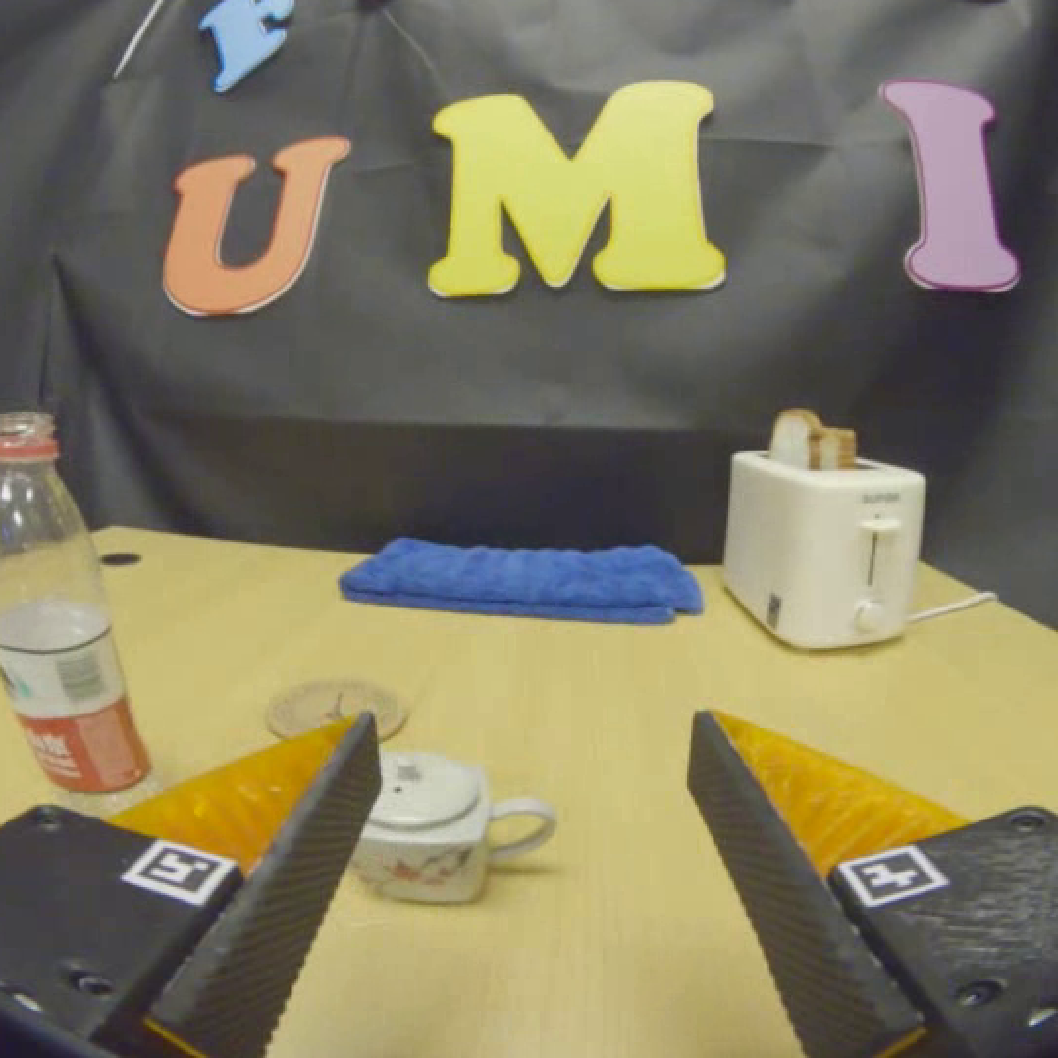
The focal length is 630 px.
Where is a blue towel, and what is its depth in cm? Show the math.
Location: (623, 583)
Edges: (344, 575), (697, 586)
Size in pixels = √((697 - 344)² + (586 - 575)²) = 353 px
Real size ≈ 37.8 cm
Distance = focal length × real size / size in pixels = 630 × 37.8 / 353 = 67.5 cm
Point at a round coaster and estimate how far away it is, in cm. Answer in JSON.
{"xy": [326, 701], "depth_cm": 38.5}
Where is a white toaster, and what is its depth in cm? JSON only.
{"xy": [823, 530], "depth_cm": 46.2}
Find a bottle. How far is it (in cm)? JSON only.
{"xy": [38, 570], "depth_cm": 19.2}
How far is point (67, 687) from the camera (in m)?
0.189
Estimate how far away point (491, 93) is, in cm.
75.6
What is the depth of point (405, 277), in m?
0.788
